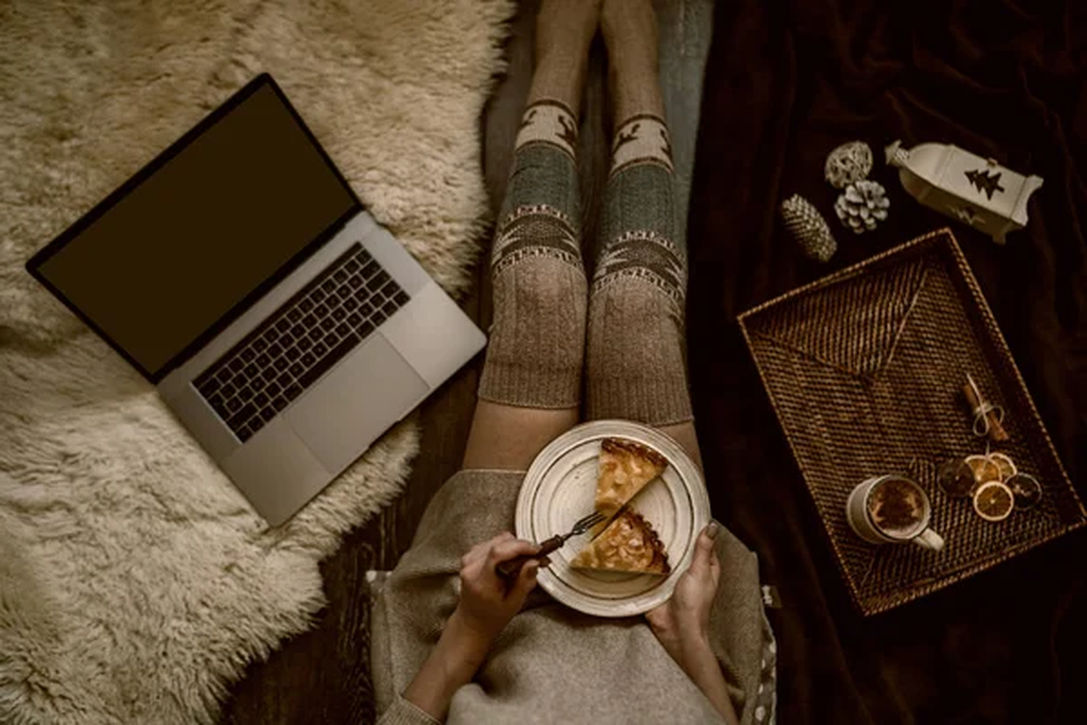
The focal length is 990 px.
Depth reading at the laptop at column 259, row 299 in meters?

Roughly 1.27 meters

Guess how far the cup of cocoa at column 892, row 513 is from the lens. Answer in meters.

Roughly 1.17 meters

Compute the depth of the laptop keyboard at column 299, row 341 in camera coordinates. Answer in meters.

Roughly 1.29 meters

What's farther from the viewpoint: the fork at column 548, row 546 or point column 401, row 376?

Point column 401, row 376

What's the depth of the white ceramic plate at column 575, row 501 in this frame in meters?

Roughly 1.15 meters

Checking: how far is point column 452, row 218 from my camera right now in meters?

Roughly 1.38 meters

In this picture, how far from the camera is point column 765, row 245 in meters?

Roughly 1.34 meters

what depth is point column 339, row 84 at
Answer in meters.

Roughly 1.40 meters

